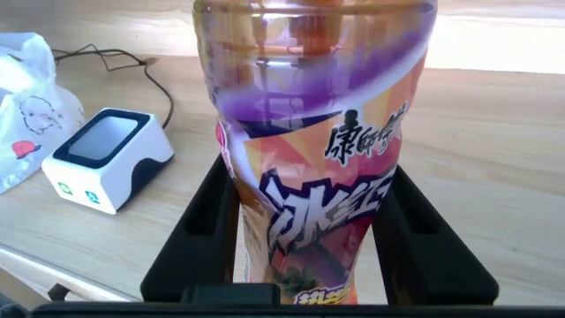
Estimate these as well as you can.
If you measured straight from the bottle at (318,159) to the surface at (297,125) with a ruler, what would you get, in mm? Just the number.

11

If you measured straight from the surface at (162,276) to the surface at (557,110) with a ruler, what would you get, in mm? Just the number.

516

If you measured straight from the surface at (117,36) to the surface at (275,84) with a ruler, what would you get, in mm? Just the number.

834

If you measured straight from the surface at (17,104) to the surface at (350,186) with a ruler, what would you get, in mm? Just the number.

506

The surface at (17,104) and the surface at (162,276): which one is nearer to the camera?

surface at (162,276)

